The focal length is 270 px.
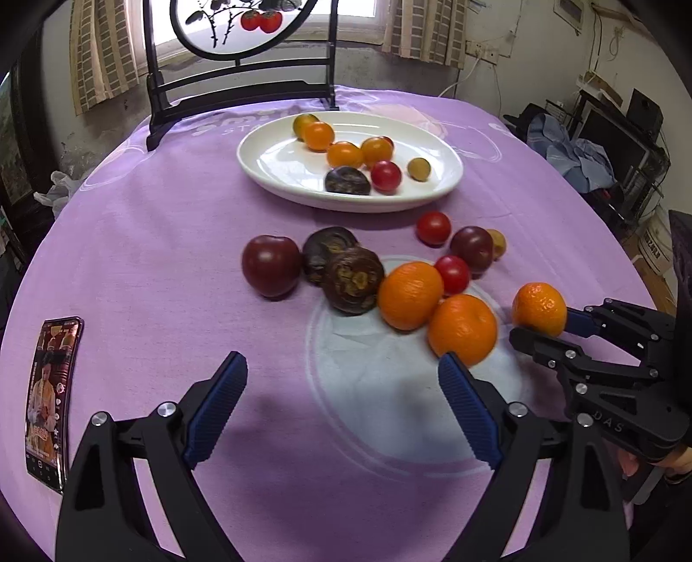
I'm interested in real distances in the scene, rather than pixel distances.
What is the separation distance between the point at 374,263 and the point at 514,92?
1474 mm

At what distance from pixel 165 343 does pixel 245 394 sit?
70 mm

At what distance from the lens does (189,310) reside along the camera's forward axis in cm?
16.9

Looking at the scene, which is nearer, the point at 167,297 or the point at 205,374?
the point at 205,374

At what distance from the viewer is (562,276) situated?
212mm

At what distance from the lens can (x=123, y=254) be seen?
0.193 metres

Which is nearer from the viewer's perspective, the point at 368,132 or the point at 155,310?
the point at 155,310

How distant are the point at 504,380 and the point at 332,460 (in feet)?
0.407

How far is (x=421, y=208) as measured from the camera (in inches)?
9.87

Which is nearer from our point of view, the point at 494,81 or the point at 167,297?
the point at 167,297

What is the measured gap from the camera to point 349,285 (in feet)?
0.522

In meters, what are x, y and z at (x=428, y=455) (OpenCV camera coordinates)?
(0.049, 0.096, 0.122)

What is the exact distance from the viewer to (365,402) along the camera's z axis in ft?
0.463

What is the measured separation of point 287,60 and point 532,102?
1.372 m

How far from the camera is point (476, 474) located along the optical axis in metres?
0.112

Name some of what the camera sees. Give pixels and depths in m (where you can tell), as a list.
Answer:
- black-framed decorative screen [242, 82]
- white oval plate [277, 164]: 0.277 m
- phone [50, 398]

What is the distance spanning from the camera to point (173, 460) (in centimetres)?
4.8

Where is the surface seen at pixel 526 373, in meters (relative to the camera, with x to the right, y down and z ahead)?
(0.134, 0.065, 0.152)
